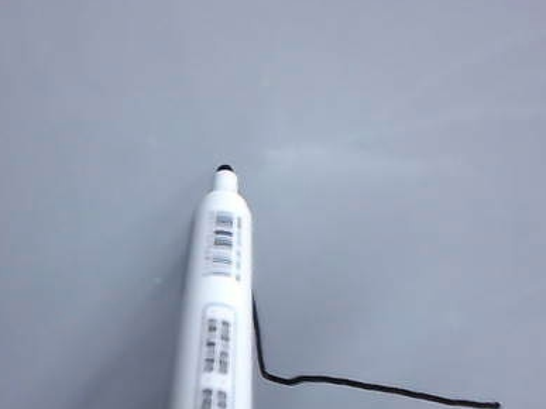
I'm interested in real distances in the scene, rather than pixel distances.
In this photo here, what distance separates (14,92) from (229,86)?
6.6 centimetres

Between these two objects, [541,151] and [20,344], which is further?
[20,344]

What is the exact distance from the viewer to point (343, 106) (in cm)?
16.3

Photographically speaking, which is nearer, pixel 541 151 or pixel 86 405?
pixel 541 151

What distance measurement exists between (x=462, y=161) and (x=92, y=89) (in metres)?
0.101

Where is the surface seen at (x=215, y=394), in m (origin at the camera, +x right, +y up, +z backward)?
(-0.009, -0.031, -0.101)

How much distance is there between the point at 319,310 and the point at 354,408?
3.4 centimetres

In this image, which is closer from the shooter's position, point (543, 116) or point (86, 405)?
point (543, 116)

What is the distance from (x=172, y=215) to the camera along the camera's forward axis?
0.612ft

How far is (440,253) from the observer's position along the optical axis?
168mm

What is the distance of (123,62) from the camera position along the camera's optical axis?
0.576 feet

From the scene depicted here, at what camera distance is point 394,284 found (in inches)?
6.88

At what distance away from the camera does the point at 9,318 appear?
0.210m

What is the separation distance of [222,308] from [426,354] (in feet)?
0.274

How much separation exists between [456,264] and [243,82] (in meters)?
0.073

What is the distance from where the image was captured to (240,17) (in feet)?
0.534

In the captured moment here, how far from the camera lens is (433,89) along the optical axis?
15.5cm

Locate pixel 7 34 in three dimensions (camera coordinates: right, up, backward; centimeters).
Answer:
(-7.4, 4.7, -18.2)

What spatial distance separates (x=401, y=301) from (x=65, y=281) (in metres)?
0.104

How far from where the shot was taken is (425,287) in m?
0.172

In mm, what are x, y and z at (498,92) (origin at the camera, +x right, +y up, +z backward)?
(52, 26, -152)
